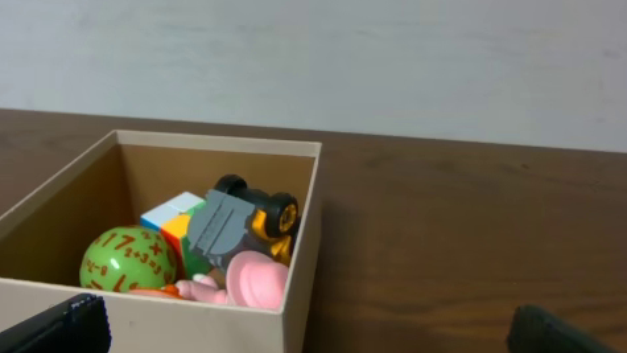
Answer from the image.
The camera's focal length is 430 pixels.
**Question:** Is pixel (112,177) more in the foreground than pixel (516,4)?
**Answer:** Yes

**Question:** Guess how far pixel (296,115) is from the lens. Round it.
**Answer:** Its depth is about 24 in.

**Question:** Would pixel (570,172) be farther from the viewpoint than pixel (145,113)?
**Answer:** No

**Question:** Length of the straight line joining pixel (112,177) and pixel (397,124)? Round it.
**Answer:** I'd say 15 in.

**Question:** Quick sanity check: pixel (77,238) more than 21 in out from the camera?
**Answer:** No

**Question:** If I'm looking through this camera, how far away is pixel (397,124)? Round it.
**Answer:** Close to 24 in.

